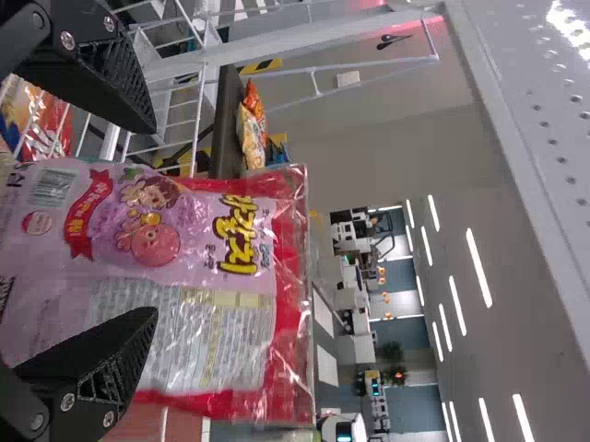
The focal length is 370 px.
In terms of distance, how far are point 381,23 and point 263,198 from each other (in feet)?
0.733

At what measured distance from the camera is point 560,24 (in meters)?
0.284

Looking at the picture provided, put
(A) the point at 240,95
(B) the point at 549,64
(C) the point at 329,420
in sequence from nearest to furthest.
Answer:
(B) the point at 549,64 → (A) the point at 240,95 → (C) the point at 329,420

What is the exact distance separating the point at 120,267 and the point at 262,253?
0.080 metres

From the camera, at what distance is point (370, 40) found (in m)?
1.876

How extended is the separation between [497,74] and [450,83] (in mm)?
1601

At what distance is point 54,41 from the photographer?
97 mm

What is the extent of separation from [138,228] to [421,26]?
192.7cm

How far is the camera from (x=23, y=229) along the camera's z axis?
18.4 cm

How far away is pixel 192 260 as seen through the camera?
8.03 inches

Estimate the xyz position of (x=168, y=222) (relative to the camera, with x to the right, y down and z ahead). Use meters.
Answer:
(-0.074, 0.002, 0.206)

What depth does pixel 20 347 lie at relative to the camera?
16.7 cm

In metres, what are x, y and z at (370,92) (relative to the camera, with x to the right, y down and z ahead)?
(0.355, -0.635, 1.814)

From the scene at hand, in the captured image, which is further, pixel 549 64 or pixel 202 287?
pixel 549 64

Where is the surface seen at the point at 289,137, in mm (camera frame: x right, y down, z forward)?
(-53, -424, 1894)

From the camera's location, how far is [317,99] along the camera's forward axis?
75.00 inches

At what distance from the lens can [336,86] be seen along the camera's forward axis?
1863mm

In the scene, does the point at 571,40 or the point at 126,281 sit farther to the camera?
the point at 571,40

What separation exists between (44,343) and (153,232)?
0.072m

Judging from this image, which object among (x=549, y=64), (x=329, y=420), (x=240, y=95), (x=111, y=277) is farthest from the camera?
(x=329, y=420)

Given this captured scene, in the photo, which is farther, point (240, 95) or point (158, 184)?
point (240, 95)

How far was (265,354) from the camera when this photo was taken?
0.214 metres

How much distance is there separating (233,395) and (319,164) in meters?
1.874
